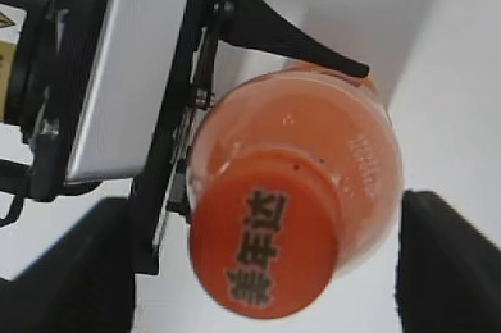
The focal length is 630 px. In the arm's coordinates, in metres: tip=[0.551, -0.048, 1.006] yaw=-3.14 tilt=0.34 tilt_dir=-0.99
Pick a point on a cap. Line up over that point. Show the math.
Cap: pixel (265, 251)
Where the gripper would land: (267, 242)
Offset right in the image ≈ 0.000 m
Offset up in the image ≈ -0.001 m
Image right, in the arm's axes = (cos(yaw), sin(yaw)) = (cos(-3.14), sin(-3.14)) = (-1.000, -0.002)
Image up, in the arm's axes = (-sin(yaw), cos(yaw)) = (0.002, -1.000)
Move = offset right × image right + offset up × image up = 0.000 × (-1.000, -0.002) + (-0.001) × (0.002, -1.000) = (0.000, 0.001) m
Goal = tip + move = (0.551, -0.048) + (0.000, 0.001) = (0.551, -0.047) m
Length of the move = √(0.000² + 0.001²) = 0.001 m
Lined up already (within 0.02 m)? 0.001 < 0.02, so yes
